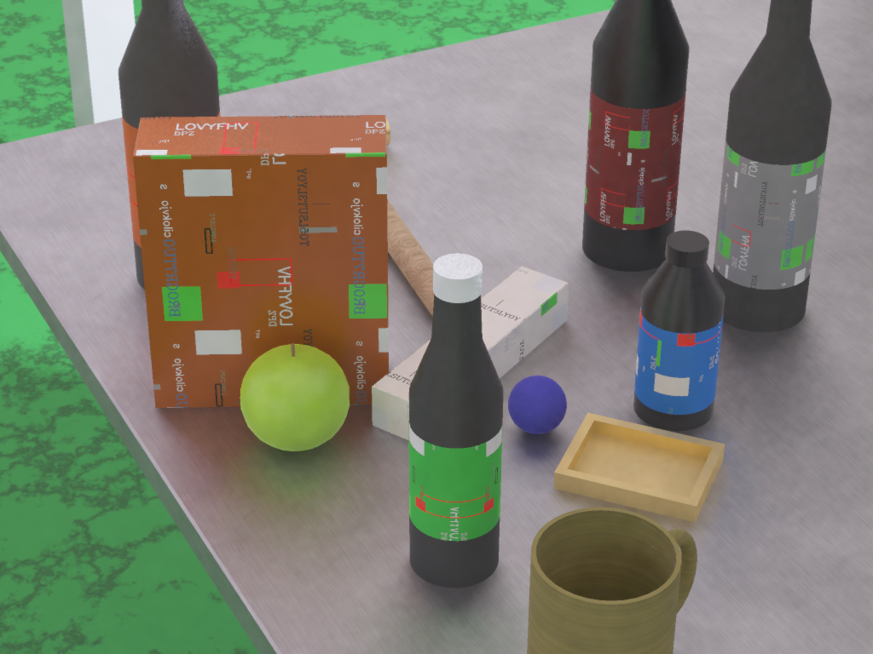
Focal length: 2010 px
### is the mug @ (x=610, y=572) further away than 7 ft from cam
nope

### distance camera the box @ (x=262, y=248)
4.7 ft

### Estimate the distance from the camera to the ball @ (x=537, y=404).
4.7 ft

### Which has the larger depth value, point (x=205, y=330) or point (x=436, y=209)?
point (x=436, y=209)

### camera to the bottle @ (x=679, y=337) distance pls
4.7 ft

### Determine the distance from the ball @ (x=537, y=404) to the mug @ (x=610, y=572).
0.7 ft

### distance camera point (x=586, y=525)
4.0 ft

